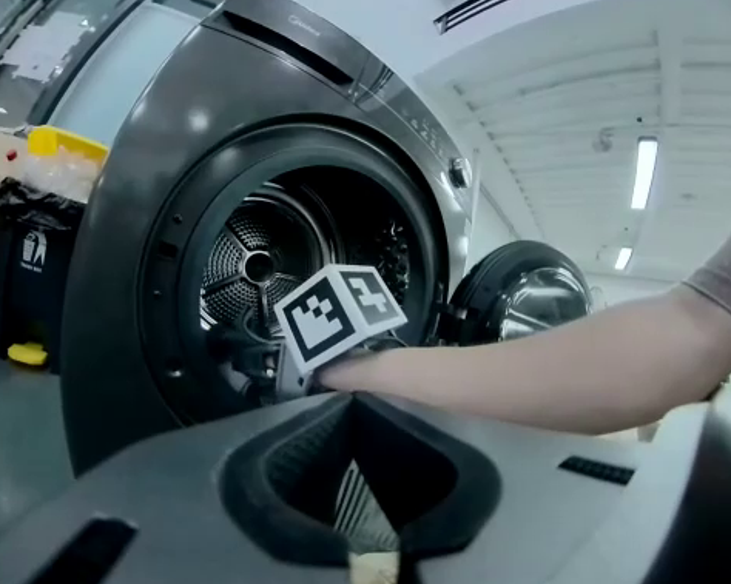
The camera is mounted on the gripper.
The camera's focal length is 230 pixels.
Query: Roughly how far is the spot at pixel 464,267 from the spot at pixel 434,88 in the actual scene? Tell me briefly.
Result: Close to 2042 mm.
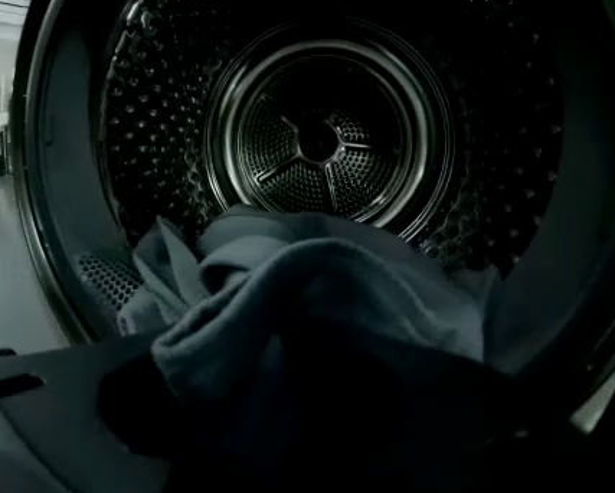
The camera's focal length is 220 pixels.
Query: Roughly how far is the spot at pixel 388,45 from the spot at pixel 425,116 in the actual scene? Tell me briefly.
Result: Close to 169 mm.
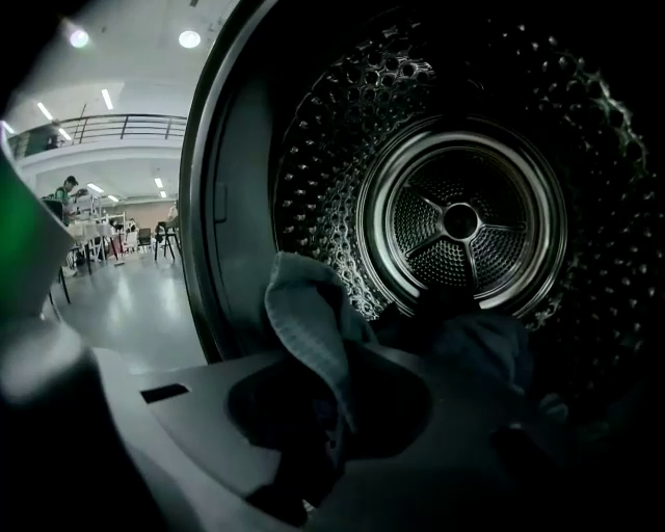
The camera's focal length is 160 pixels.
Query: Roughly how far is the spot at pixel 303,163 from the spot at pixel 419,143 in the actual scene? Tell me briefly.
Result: Close to 335 mm.
